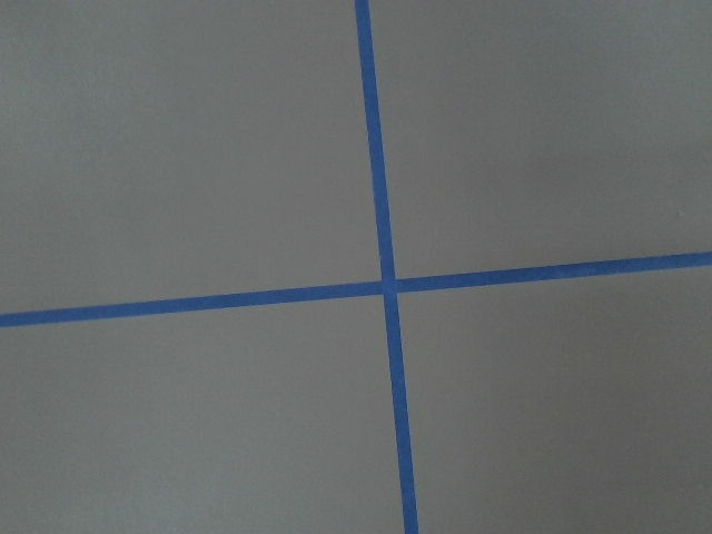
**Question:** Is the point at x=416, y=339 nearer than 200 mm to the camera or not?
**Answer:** no

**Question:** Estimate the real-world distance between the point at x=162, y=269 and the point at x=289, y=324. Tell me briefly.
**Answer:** Roughly 96 mm in a straight line.

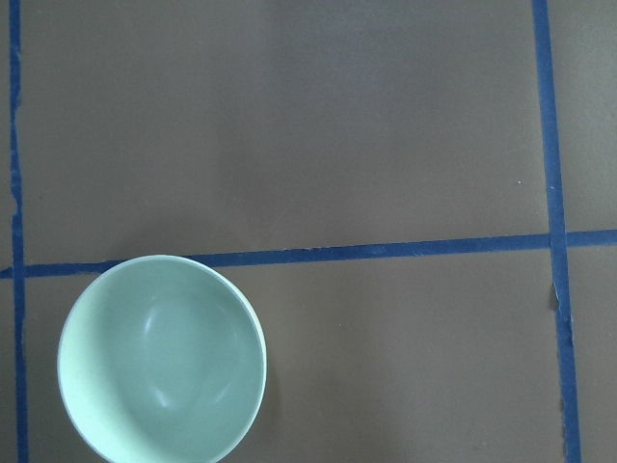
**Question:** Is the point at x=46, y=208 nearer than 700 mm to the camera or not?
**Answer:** yes

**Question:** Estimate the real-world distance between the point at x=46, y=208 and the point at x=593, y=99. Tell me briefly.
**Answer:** Roughly 410 mm in a straight line.

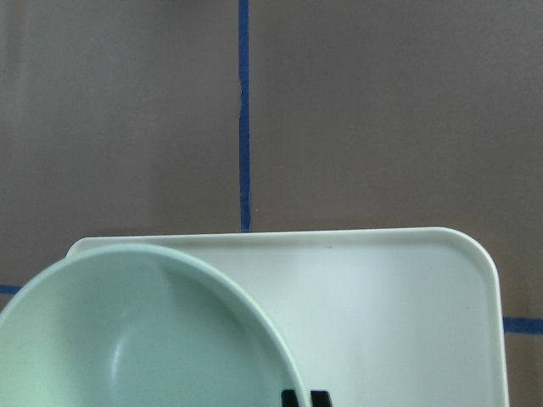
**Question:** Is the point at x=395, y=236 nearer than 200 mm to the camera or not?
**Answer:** no

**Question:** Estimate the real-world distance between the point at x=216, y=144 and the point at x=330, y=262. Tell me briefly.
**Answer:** Roughly 144 mm in a straight line.

